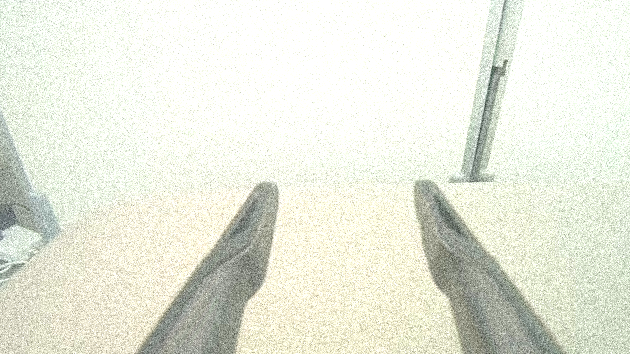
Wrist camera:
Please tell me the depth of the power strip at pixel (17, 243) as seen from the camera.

around 41 inches

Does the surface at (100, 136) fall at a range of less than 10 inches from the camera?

no

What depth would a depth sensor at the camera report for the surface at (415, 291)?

around 12 inches

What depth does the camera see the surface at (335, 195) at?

around 19 inches

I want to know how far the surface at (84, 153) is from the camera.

around 30 inches

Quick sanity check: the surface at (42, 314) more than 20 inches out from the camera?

no

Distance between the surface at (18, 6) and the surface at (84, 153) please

around 12 inches

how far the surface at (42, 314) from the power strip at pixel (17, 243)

around 37 inches

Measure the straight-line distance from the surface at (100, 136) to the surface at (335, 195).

around 22 inches

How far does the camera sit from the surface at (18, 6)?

around 25 inches

